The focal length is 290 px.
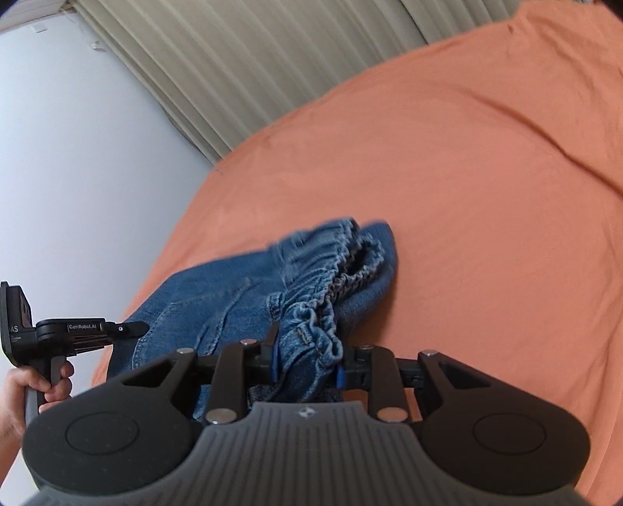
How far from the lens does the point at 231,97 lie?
124.5 centimetres

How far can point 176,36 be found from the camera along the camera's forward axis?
39.64 inches

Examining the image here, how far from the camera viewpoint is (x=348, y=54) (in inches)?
40.65

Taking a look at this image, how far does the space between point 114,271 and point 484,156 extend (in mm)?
1207

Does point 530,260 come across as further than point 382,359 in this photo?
Yes

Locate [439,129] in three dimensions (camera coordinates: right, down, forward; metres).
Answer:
(0.164, -0.175, 0.326)

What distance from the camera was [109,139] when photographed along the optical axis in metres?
1.030

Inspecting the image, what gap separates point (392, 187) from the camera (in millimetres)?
303

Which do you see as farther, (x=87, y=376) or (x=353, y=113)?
(x=87, y=376)

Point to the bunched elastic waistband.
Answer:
[331,272]

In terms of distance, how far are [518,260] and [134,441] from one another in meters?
0.223

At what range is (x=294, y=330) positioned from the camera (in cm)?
12.4

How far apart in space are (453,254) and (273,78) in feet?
4.300

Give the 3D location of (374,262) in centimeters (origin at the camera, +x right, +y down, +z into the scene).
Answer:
(4.0, -0.1, 18.9)

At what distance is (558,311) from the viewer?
0.128 metres

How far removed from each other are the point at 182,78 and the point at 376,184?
142.9 centimetres

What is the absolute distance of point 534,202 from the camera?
7.21 inches

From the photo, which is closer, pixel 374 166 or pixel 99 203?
pixel 374 166
